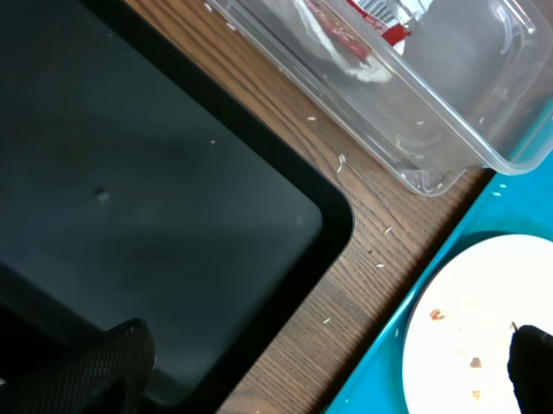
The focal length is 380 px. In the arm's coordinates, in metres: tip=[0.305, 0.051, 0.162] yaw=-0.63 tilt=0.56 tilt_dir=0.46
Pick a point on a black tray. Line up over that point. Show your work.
Black tray: pixel (151, 214)
Spot straight below the gripper: (263, 263)
Offset right in the image ≈ -0.071 m
Offset up in the image ≈ 0.033 m
Image right, in the arm's axes = (cos(yaw), sin(yaw)) = (cos(-0.63), sin(-0.63)) = (0.808, -0.589)
Image up, in the arm's axes = (-sin(yaw), cos(yaw)) = (0.589, 0.808)
Move = offset right * image right + offset up * image up = -0.071 * (0.808, -0.589) + 0.033 * (0.589, 0.808) = (-0.038, 0.068) m
Target = tip + move = (0.305, 0.051) + (-0.038, 0.068) = (0.267, 0.119) m
Length of the move = sqrt((-0.038)^2 + 0.068^2) = 0.078 m
Already lined up (within 0.02 m)? 0.078 >= 0.02, so no
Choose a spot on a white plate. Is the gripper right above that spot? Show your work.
White plate: pixel (514, 281)
Spot straight below the gripper: (263, 263)
Offset right in the image ≈ 0.198 m
Offset up in the image ≈ -0.018 m
Image right, in the arm's axes = (cos(yaw), sin(yaw)) = (cos(-0.63), sin(-0.63)) = (0.808, -0.589)
Image up, in the arm's axes = (-sin(yaw), cos(yaw)) = (0.589, 0.808)
Move = offset right * image right + offset up * image up = 0.198 * (0.808, -0.589) + (-0.018) * (0.589, 0.808) = (0.149, -0.131) m
Target = tip + move = (0.305, 0.051) + (0.149, -0.131) = (0.454, -0.080) m
Length of the move = sqrt(0.149^2 + (-0.131)^2) = 0.198 m
Lined up (within 0.02 m)? 0.198 >= 0.02, so no
